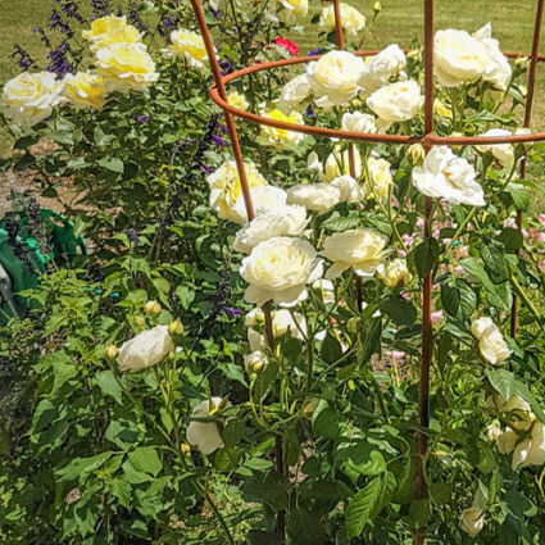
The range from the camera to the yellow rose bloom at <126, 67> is 1.75 metres.
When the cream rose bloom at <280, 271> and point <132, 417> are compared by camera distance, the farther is point <132, 417>.
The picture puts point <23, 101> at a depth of 1.75 metres.
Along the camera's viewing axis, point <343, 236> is 1.26 metres out.
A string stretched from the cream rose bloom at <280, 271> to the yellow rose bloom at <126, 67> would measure 0.68 metres.
